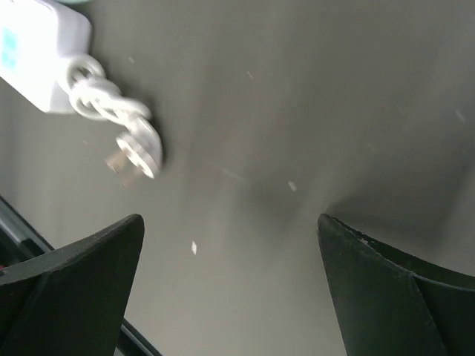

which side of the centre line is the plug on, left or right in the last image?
Left
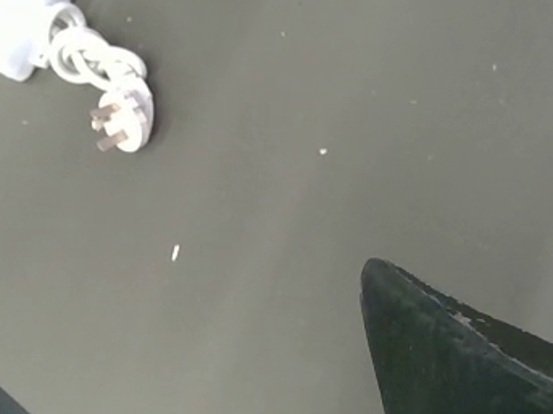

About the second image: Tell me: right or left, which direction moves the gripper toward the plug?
Left
